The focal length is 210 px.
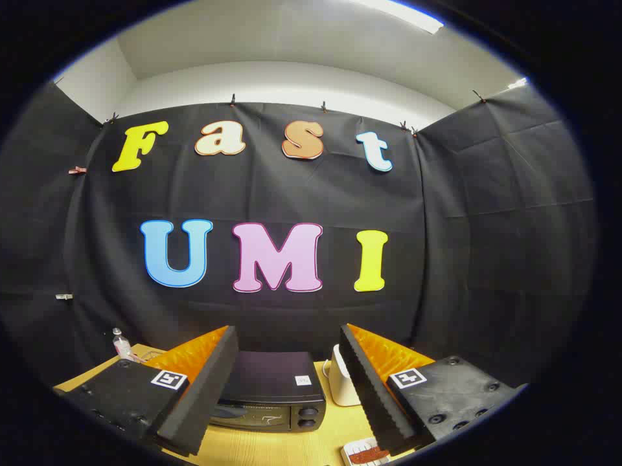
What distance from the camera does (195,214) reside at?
0.77 metres

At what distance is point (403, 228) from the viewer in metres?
1.00

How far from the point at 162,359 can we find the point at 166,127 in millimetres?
1183

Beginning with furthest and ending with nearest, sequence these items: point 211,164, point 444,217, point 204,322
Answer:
point 444,217, point 211,164, point 204,322

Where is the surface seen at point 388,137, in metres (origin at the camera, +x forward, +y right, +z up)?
(1.100, 0.480, 0.658)

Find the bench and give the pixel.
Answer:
[256,450]

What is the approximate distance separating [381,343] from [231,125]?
1092mm

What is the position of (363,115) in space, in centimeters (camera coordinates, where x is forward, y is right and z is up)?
(109.6, 34.7, 83.2)

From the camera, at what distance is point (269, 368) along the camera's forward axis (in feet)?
1.25

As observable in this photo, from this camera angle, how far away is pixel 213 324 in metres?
0.71

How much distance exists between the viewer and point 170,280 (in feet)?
2.29

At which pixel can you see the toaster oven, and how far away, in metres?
[272,397], 0.268 metres

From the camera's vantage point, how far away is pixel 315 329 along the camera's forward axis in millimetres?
804

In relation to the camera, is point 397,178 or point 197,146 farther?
point 397,178

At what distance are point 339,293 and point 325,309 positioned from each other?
0.10 meters

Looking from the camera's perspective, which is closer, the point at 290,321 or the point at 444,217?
the point at 290,321

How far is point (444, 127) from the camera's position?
99.6cm

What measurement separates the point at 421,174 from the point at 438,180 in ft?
0.40

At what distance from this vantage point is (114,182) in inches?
25.82
